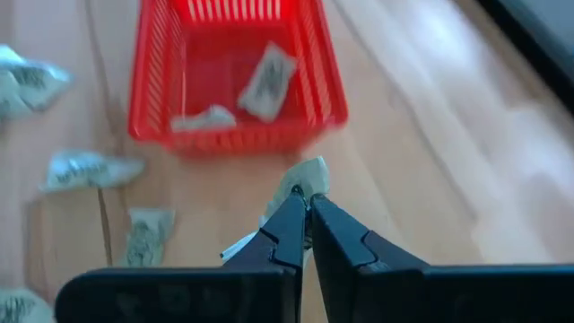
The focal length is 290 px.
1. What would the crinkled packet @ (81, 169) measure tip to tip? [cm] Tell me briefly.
The length of the crinkled packet @ (81, 169) is about 6.0 centimetres.
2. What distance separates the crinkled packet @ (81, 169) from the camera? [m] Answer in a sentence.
The crinkled packet @ (81, 169) lies at roughly 0.184 metres from the camera.
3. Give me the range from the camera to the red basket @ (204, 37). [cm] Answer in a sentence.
The red basket @ (204, 37) appears at a camera distance of 24.0 centimetres.
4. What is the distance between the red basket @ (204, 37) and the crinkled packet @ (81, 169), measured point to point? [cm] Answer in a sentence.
A straight line from the red basket @ (204, 37) to the crinkled packet @ (81, 169) would be 13.6 centimetres long.
